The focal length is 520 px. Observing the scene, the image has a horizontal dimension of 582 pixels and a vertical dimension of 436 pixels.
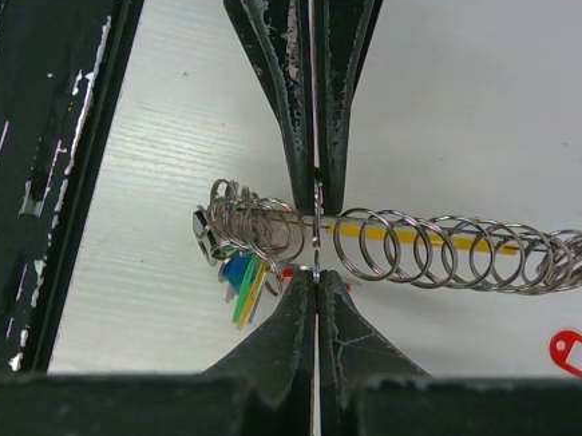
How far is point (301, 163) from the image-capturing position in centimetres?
13.7

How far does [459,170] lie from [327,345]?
9.35 inches

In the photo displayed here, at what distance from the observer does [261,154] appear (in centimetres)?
29.9

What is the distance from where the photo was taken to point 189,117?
30.1 cm

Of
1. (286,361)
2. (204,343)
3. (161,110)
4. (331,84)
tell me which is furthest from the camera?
(161,110)

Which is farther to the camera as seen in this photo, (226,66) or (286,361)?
(226,66)

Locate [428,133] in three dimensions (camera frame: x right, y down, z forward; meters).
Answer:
(0.082, -0.051, 0.306)

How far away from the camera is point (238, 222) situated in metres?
0.182

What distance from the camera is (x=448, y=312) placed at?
0.289 meters

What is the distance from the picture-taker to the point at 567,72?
0.318 meters

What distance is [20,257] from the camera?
0.282 metres

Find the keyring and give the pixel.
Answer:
[573, 344]

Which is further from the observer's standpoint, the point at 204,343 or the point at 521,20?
the point at 521,20

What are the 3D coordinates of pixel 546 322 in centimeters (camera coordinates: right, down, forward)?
(14.7, 6.1, 29.1)

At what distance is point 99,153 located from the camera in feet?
0.967

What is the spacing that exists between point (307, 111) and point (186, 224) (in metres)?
0.174

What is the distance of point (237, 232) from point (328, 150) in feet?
0.198

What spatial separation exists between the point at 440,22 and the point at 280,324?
277 mm
